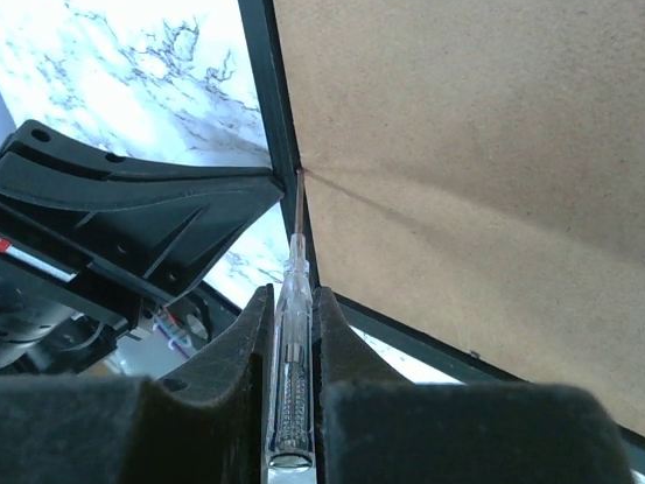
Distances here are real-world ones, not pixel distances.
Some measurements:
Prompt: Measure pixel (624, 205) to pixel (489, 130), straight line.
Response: 4.5 centimetres

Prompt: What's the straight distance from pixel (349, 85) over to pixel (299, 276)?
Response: 7.7 centimetres

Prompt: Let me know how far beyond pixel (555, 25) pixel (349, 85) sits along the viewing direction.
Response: 5.4 centimetres

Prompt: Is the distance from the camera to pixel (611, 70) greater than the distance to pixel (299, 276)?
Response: no

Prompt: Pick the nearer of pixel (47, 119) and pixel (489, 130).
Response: pixel (489, 130)

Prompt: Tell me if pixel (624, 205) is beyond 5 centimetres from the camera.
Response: yes

